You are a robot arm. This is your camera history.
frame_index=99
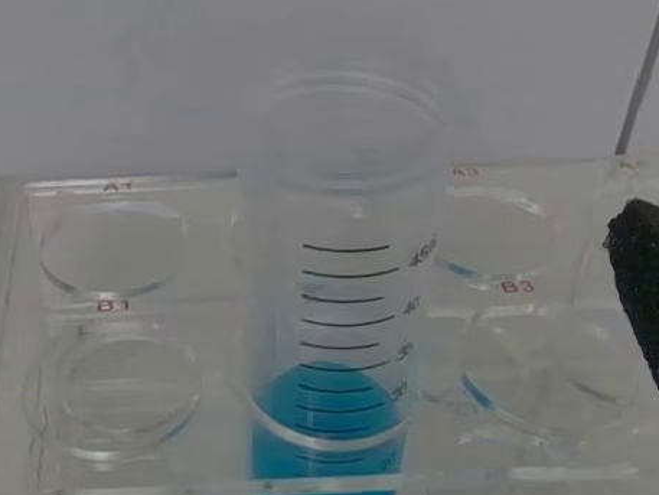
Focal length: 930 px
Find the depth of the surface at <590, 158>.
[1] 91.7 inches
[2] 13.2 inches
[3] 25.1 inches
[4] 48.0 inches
[2]
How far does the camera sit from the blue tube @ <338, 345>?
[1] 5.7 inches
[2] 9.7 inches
[1]
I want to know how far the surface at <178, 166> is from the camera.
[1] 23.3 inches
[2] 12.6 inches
[2]
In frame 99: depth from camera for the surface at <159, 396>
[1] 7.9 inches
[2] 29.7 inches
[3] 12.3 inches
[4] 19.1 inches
[1]
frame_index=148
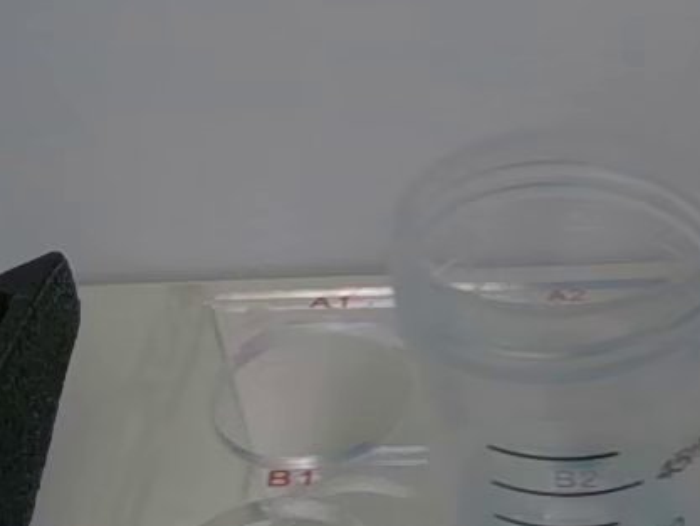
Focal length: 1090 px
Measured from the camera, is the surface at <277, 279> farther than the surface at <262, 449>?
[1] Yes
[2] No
[1]
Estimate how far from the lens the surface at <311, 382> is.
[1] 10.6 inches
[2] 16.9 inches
[1]
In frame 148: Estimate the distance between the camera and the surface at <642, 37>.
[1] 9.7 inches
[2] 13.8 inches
[1]
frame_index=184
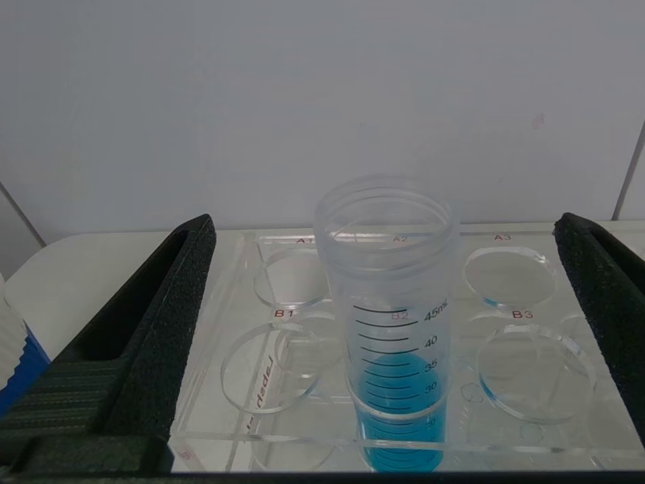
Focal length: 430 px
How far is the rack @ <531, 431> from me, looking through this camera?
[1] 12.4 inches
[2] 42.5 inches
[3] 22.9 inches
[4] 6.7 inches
[4]
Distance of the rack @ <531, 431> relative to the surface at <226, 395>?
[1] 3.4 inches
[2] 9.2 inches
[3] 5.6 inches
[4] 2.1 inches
[3]
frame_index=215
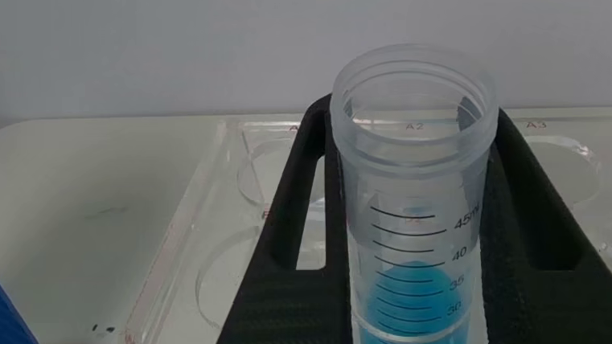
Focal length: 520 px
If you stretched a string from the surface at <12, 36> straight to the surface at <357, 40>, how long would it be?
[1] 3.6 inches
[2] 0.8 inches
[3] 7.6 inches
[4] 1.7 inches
[3]
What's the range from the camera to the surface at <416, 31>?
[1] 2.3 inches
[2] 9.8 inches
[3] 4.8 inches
[2]
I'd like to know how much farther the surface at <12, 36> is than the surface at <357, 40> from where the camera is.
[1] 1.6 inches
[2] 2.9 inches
[1]
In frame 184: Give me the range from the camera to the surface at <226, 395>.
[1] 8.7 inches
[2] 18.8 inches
[1]
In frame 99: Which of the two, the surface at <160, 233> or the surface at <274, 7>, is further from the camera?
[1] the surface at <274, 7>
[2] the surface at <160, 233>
[1]
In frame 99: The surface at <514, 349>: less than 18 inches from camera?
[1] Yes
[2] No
[1]
